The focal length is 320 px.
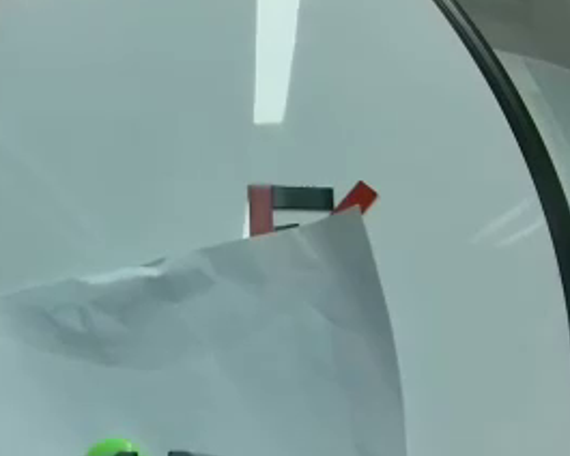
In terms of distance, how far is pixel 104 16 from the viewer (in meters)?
0.205

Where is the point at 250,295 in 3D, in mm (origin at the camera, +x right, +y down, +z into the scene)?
(-13, 27, 129)

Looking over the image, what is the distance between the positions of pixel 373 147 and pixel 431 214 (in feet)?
0.134

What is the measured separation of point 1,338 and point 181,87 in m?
0.166

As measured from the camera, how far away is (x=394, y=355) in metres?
0.131

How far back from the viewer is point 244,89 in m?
0.178

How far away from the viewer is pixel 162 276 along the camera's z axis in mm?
124

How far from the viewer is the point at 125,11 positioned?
207 mm

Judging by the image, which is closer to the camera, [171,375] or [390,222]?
[171,375]

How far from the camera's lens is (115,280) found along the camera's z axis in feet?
0.393

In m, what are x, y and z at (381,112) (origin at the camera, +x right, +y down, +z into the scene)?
(0.052, -0.059, 0.181)

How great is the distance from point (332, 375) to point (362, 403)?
0.016 meters

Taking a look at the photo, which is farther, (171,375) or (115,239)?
(115,239)

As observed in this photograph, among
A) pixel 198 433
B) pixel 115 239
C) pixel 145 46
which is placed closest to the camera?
pixel 198 433

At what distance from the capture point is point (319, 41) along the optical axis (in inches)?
7.94

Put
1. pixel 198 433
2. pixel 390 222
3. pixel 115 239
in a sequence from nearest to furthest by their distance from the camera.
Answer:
pixel 198 433 → pixel 115 239 → pixel 390 222

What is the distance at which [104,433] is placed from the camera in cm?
9.7

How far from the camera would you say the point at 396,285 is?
0.142 metres

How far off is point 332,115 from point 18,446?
21.9cm

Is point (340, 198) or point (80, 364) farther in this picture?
point (340, 198)

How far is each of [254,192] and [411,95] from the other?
0.110 meters

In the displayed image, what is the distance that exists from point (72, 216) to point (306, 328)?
0.120 m

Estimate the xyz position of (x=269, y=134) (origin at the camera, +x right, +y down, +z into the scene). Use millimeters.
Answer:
(-6, -46, 166)
